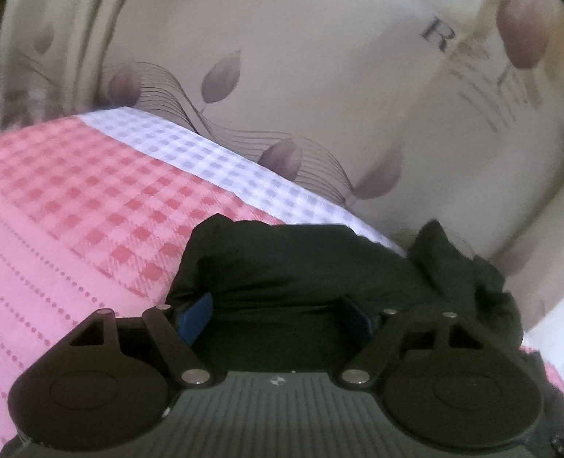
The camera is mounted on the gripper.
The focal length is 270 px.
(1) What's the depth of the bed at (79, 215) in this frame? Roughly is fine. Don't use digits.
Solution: one hundred sixty millimetres
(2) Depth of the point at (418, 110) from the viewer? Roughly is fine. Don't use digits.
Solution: two hundred sixty-three millimetres
